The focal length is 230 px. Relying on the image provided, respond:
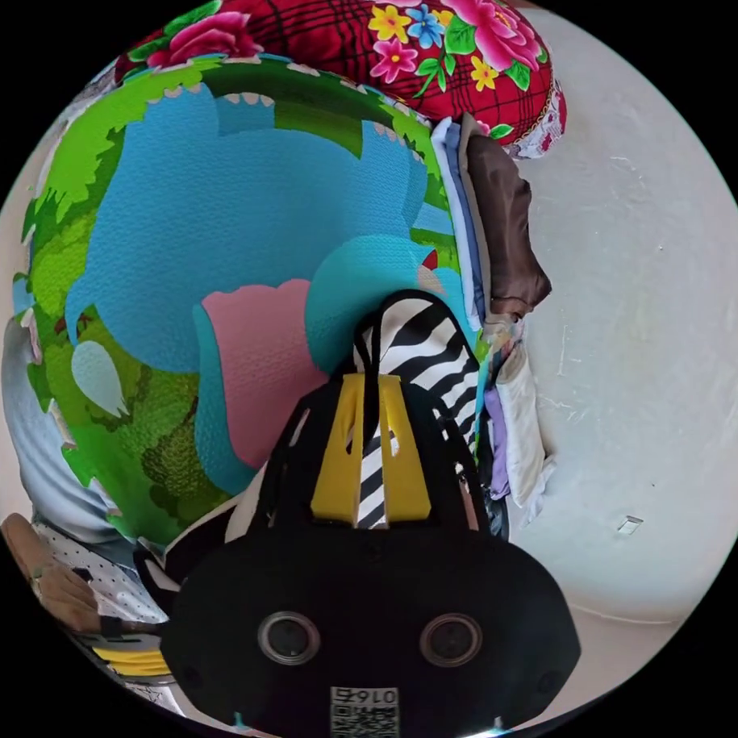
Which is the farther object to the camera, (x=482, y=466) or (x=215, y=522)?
(x=482, y=466)

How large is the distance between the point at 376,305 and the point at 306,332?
9.8 centimetres

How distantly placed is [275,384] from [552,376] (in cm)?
92.6

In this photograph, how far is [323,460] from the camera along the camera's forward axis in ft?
0.234

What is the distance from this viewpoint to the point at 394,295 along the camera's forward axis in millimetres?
272

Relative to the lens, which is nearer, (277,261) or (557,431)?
(277,261)

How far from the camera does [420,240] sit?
309 millimetres

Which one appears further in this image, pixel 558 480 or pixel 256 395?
pixel 558 480

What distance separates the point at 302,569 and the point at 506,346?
0.766m

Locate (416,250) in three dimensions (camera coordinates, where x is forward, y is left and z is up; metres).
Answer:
(0.306, -0.070, 0.175)

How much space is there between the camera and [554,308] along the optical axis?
24.09 inches

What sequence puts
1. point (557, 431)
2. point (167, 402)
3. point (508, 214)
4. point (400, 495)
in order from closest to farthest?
point (400, 495), point (167, 402), point (508, 214), point (557, 431)

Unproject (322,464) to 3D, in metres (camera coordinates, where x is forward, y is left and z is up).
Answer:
(0.070, 0.016, -0.031)

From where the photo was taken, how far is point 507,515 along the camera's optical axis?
2.042 ft

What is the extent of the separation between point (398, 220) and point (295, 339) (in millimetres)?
216

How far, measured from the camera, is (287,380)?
21.1 cm

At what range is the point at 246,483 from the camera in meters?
0.186

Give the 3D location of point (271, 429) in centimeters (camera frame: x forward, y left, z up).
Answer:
(20.6, 9.6, -5.9)

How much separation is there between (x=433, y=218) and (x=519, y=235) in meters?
0.297

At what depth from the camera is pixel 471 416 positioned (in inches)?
16.90

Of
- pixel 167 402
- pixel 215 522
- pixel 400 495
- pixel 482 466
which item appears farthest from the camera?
pixel 482 466

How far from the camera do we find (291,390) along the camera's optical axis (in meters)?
0.216

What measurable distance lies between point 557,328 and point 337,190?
0.813 meters
